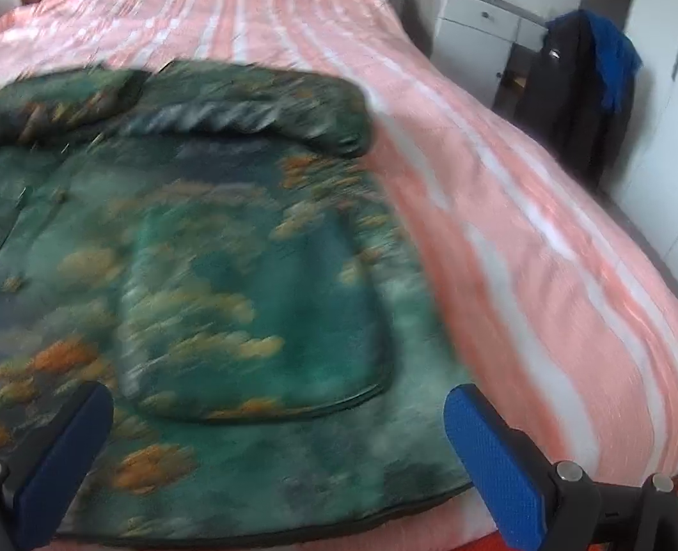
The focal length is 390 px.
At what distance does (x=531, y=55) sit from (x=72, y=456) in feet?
7.435

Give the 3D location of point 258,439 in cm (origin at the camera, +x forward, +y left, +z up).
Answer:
(14.8, 3.1, -6.6)

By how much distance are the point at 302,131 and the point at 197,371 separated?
9.37 inches

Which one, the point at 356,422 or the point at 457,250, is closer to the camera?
the point at 356,422

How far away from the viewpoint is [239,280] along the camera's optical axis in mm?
200

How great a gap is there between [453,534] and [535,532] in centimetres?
13.6

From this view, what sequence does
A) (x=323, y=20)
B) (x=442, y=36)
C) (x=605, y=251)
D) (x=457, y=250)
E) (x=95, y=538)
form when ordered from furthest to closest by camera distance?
(x=442, y=36)
(x=323, y=20)
(x=605, y=251)
(x=457, y=250)
(x=95, y=538)

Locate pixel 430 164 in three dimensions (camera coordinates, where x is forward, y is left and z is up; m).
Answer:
(0.419, -0.103, 0.121)

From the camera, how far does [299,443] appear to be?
15.1cm

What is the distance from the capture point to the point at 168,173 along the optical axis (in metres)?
0.264

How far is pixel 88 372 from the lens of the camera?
0.145 m

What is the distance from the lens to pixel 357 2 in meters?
1.439

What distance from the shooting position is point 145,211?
0.225m

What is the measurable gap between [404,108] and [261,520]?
0.548 meters

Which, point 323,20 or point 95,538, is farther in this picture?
point 323,20

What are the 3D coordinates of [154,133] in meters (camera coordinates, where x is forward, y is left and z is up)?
(0.309, 0.161, 0.128)

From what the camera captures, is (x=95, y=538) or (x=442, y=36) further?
(x=442, y=36)

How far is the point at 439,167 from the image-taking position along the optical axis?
41.7 centimetres

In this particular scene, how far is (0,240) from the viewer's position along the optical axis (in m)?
0.186

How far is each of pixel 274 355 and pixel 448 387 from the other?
8.4cm

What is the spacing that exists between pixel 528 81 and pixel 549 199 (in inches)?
58.94

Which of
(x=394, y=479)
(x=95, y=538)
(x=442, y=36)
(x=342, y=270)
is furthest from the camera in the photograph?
(x=442, y=36)

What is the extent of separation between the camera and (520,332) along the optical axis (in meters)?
0.257
